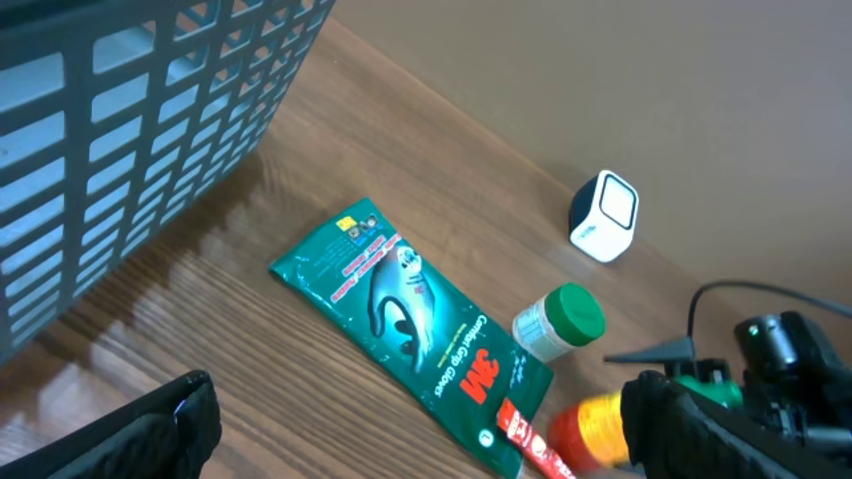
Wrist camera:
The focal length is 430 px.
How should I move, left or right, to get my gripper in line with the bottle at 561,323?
Right, I think.
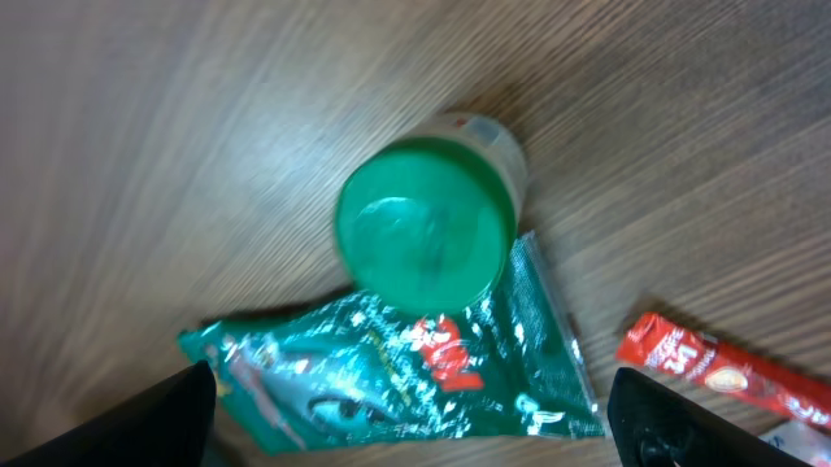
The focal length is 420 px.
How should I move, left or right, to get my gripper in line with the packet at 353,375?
Left, I think.
